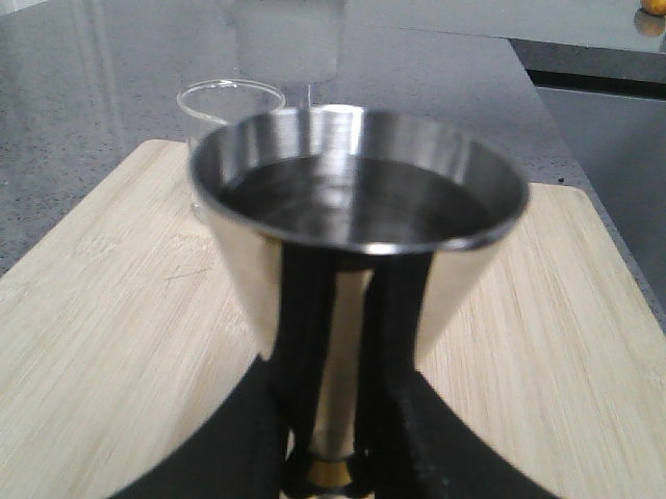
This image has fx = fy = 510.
**Question:** What's the depth of the spot at pixel column 180, row 124 in this frame?
**Answer:** Roughly 404 millimeters from the viewpoint.

**Question:** Report the depth value at the spot at pixel column 368, row 410.
**Answer:** The camera is 80 millimeters from the spot at pixel column 368, row 410.

**Question:** Which has the larger depth value, the spot at pixel column 613, row 148 or the spot at pixel column 336, row 175?
**Answer:** That's the spot at pixel column 613, row 148.

**Question:** What distance is the spot at pixel column 349, row 382 from the camera at?
**Answer:** 75 millimeters or so.

**Question:** The spot at pixel column 349, row 382 from the spot at pixel column 368, row 410, distance?
**Answer:** Approximately 8 millimeters.

**Question:** Tell me which of the spot at pixel column 400, row 260 and the spot at pixel column 65, row 278 is more distant from the lens.
**Answer:** The spot at pixel column 65, row 278, I'd say.

